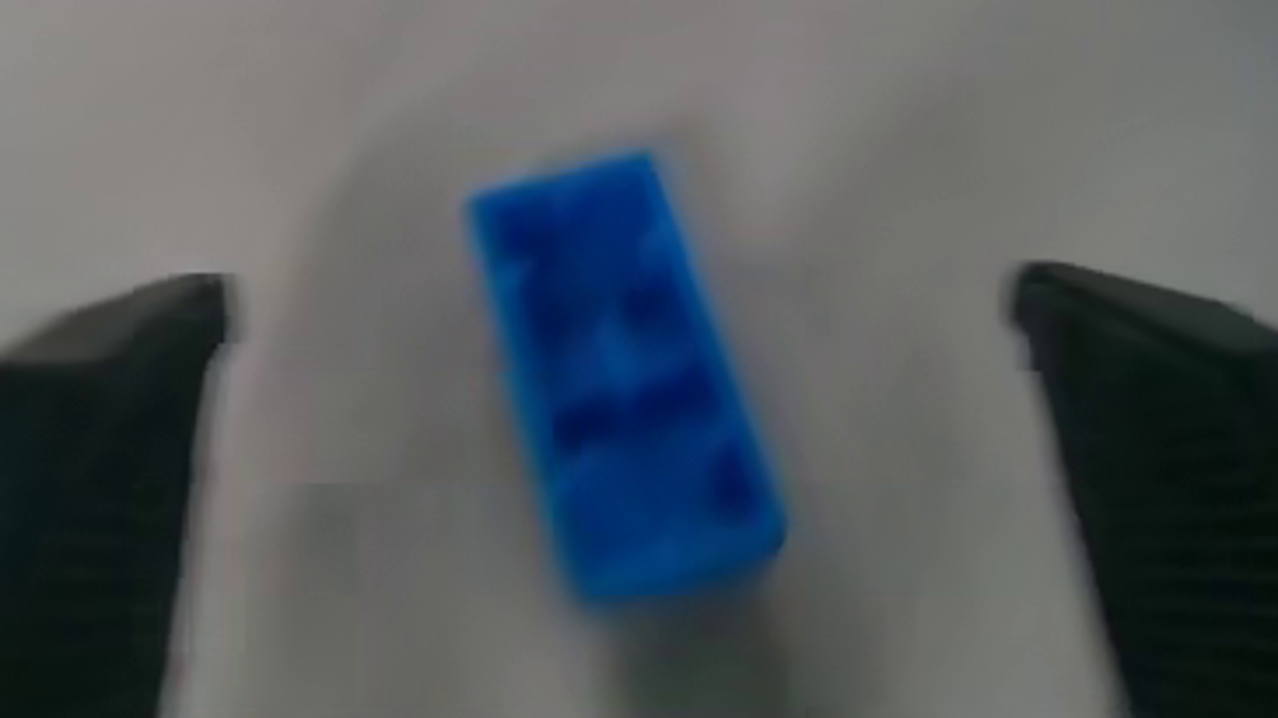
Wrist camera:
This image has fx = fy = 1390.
Prompt: Determine the physical width of the block. Measure in inches.
Response: 0.6 inches

Prompt: From where this photo was taken, how far away is the block?
a) 4.0 inches b) 7.5 inches
Response: a

